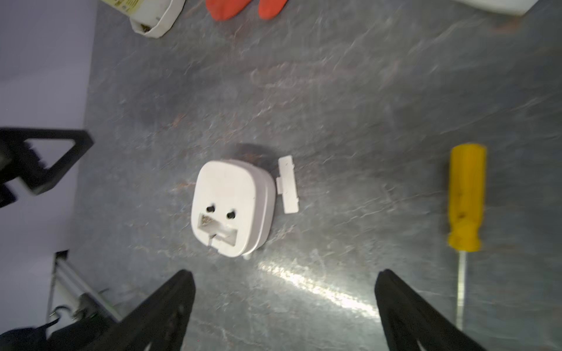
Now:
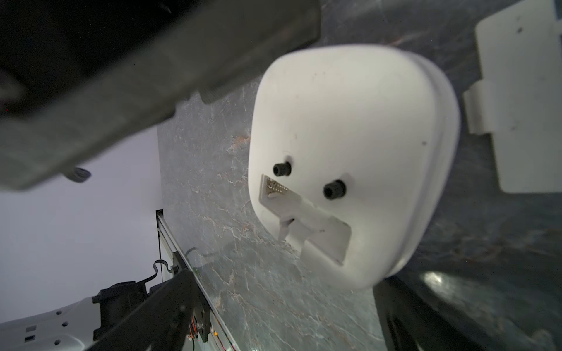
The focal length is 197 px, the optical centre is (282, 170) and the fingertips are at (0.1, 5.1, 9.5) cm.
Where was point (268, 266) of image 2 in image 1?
[196, 270]
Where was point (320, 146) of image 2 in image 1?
[226, 197]
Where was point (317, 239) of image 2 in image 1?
[226, 239]
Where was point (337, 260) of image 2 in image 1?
[233, 245]
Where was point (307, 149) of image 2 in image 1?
[221, 199]
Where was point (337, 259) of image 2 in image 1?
[230, 242]
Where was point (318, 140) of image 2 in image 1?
[225, 194]
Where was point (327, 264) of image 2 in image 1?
[229, 248]
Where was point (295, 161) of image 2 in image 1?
[216, 205]
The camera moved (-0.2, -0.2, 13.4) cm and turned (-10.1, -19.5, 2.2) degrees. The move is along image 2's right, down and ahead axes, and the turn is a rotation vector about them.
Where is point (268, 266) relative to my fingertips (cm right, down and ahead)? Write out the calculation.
Same point in image 1: (196, 270)
Lens distortion: small
With the camera's turn undone = (196, 270) rotated by (10.1, 19.5, -2.2) degrees = (274, 225)
Shift in y = 225 - 266 = -41 px
Pixels from centre = 225 - 170 = 55 px
Depth = (focal length * move down - pixels from centre * move ahead) / shift = (197 * (-0.2) - 55 * 13.4) / (-41) = (-39.4 - 737) / (-41) = -776.4 / (-41) = 18.9 cm
Right of the camera ~ -1.3 cm
Down from the camera ~ 8.5 cm
Offset = (right, down, depth) - fingertips = (-1.3, 8.5, 18.9) - (0.1, 5.1, 9.5) = (-1.4, 3.4, 9.4) cm
Would the fingertips close on that exact spot? no
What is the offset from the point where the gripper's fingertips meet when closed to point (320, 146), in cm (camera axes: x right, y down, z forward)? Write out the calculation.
Same point in image 1: (226, 197)
Lens distortion: small
With the camera's turn undone = (226, 197) rotated by (10.1, 19.5, -2.2) degrees = (295, 162)
Shift in x = 295 - 320 = -25 px
Pixels from centre = 295 - 282 = 13 px
Depth = (focal length * move right - pixels from centre * move ahead) / shift = (197 * (-0.2) - 13 * 13.4) / (-25) = (-39.4 - 174.2) / (-25) = -213.6 / (-25) = 8.5 cm
Right of the camera = (x - centre x) * depth / focal length = (320 - 282) * 8.5 / 197 = 1.6 cm
Down from the camera = (y - centre y) * depth / focal length = (146 - 170) * 8.5 / 197 = -1.0 cm
Offset = (right, down, depth) - fingertips = (1.6, -1.0, 8.5) - (0.1, 5.1, 9.5) = (1.5, -6.1, -1.0) cm
Would the fingertips close on that exact spot? no
